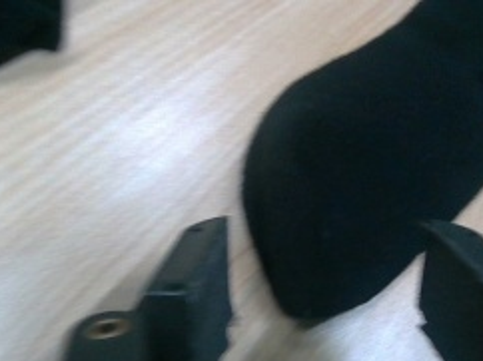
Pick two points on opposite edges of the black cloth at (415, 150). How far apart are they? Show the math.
True span ≈ 7.8 cm
Opposite edges: (333, 60), (465, 205)
Apparent span = √((465 − 333)² + (205 − 60)²) = 196 px
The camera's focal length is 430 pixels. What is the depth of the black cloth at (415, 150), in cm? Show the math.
Depth = focal length × true span ÷ apparent span = 430 × 7.8 ÷ 196 = 17.1 cm
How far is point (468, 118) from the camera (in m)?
0.183
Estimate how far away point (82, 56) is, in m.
0.144
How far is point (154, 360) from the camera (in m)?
0.071
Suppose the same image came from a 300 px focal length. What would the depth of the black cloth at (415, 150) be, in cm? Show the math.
Depth = focal length × true span ÷ apparent span = 300 × 7.8 ÷ 196 = 11.9 cm
